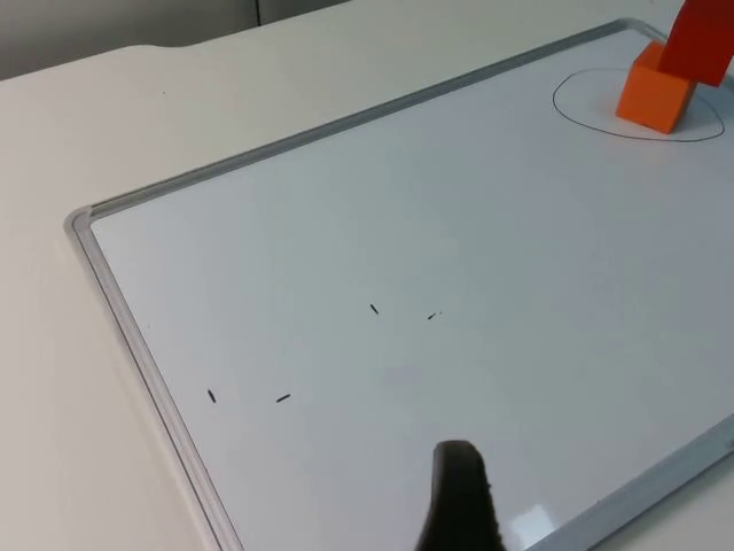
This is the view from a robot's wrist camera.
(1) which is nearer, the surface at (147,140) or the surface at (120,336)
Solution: surface at (120,336)
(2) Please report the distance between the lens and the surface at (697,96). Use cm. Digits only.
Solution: 65.1
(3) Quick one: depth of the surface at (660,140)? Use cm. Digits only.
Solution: 60.8
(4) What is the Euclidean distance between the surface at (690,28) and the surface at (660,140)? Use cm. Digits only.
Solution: 9.5
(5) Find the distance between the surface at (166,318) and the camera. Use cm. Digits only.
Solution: 48.2
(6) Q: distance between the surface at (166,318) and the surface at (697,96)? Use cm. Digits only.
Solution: 51.0
